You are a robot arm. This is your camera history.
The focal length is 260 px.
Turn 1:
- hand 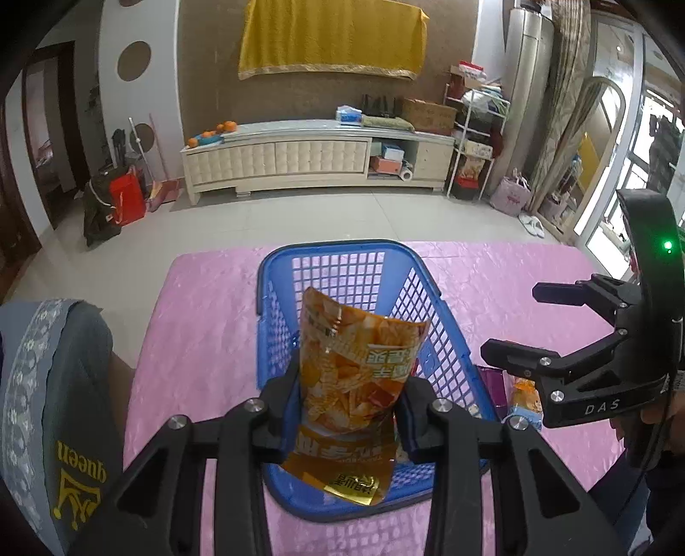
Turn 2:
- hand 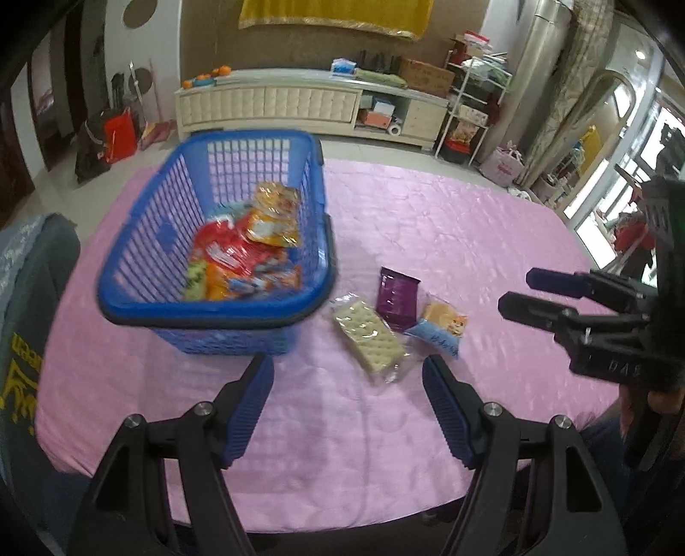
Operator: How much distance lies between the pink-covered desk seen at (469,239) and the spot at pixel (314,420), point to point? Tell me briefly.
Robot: Around 14.5in.
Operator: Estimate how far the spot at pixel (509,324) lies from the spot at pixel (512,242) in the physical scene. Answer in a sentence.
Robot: They're about 8.1in apart.
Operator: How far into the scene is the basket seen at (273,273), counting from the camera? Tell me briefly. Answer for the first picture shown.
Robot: Estimated at 10.6in.
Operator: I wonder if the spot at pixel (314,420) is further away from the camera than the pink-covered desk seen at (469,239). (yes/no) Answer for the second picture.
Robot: no
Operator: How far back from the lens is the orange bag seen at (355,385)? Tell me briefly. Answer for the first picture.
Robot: Maybe 3.2in.
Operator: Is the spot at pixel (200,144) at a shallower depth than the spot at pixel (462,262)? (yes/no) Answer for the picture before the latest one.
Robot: no
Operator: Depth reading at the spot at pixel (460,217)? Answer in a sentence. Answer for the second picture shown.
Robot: Its depth is about 17.4in.
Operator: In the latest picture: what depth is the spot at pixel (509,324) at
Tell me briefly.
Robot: Depth: 12.7in.
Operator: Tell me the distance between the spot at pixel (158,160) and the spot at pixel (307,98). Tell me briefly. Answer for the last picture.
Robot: Best guess: 36.6in.
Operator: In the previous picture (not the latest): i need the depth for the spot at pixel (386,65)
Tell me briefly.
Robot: About 46.4in from the camera.
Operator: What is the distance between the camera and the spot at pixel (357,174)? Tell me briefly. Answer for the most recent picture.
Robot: Maybe 17.9in.
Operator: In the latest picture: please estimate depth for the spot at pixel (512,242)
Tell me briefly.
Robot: 17.3in.
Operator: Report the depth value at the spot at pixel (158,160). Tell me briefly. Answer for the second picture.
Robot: Approximately 43.2in.
